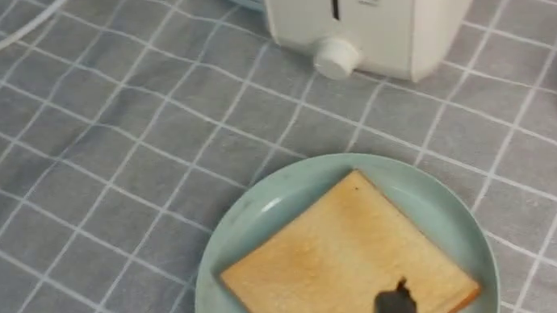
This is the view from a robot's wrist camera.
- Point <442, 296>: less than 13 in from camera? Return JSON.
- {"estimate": false}
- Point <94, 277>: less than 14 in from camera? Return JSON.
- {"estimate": false}
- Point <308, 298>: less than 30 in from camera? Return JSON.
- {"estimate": true}
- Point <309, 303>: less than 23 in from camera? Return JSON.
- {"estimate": true}
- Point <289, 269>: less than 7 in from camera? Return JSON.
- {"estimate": false}
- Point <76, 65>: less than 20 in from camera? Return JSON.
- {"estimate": false}
